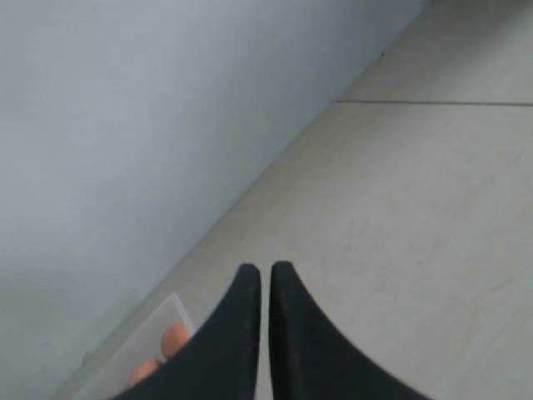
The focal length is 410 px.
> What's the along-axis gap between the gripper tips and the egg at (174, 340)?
26.9 centimetres.
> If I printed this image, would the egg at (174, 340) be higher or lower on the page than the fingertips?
Lower.
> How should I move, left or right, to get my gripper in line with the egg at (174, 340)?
Left.
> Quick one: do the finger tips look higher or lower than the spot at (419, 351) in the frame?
Higher.
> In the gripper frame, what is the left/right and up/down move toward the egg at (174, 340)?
9.7 centimetres to the left; 25.3 centimetres down.
